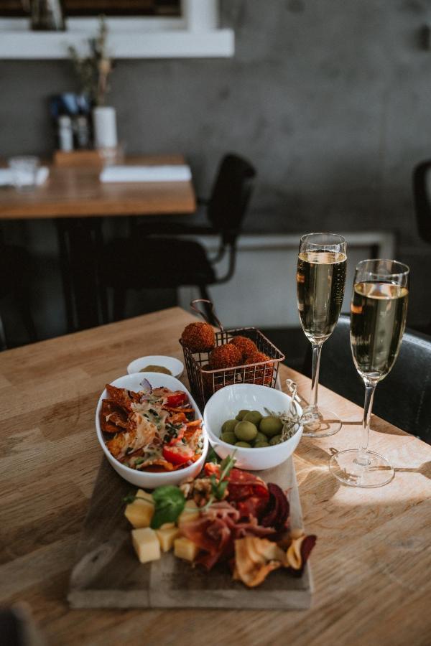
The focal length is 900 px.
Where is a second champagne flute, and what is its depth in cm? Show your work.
Location: (320, 312)
Endpoints: (317, 436), (321, 233)
Span in the image = sqrt((321 - 317)**2 + (436 - 233)**2) = 203 px
Real span ~ 22.0 cm
Depth = focal length * real span / span in the image = 900 * 22.0 / 203 = 97.5 cm
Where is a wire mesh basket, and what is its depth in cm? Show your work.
Location: (235, 373)
Endpoints: (188, 377), (281, 352)
Span in the image = sqrt((281 - 188)**2 + (377 - 352)**2) = 96 px
Real span ~ 10.6 cm
Depth = focal length * real span / span in the image = 900 * 10.6 / 96 = 99.4 cm
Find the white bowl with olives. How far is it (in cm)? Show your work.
Location: (253, 425)
Endpoints: (204, 410), (299, 439)
Span in the image = sqrt((299 - 204)**2 + (439 - 410)**2) = 99 px
Real span ~ 10.0 cm
Depth = focal length * real span / span in the image = 900 * 10.0 / 99 = 90.9 cm
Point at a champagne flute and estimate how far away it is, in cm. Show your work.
Location: (373, 359)
Endpoints: (360, 486), (383, 260)
Span in the image = sqrt((383 - 360)**2 + (486 - 260)**2) = 227 px
Real span ~ 22.3 cm
Depth = focal length * real span / span in the image = 900 * 22.3 / 227 = 88.4 cm
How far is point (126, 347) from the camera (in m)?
1.204
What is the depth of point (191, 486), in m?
0.823
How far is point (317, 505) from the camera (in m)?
0.873
